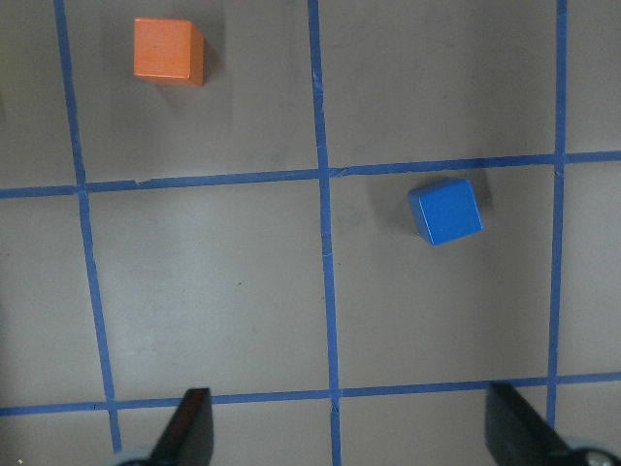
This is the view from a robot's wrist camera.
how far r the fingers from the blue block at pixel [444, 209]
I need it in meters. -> 0.283
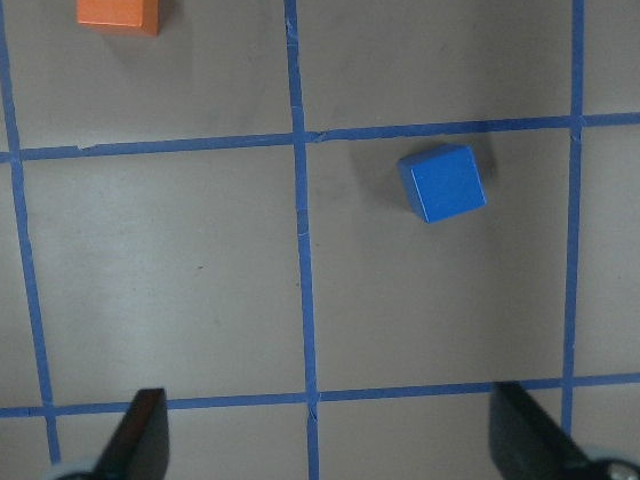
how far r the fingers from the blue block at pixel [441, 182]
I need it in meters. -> 0.284
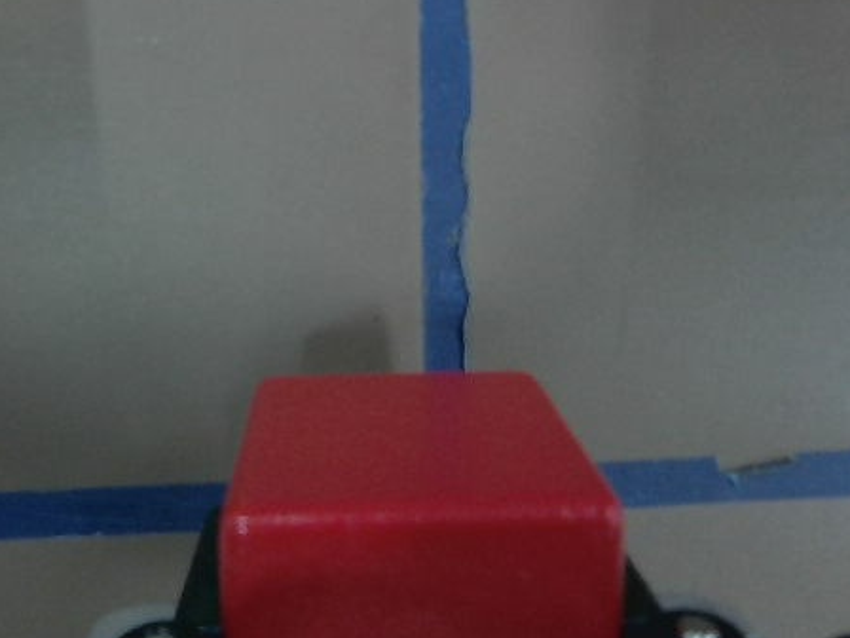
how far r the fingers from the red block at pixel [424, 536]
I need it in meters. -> 0.054
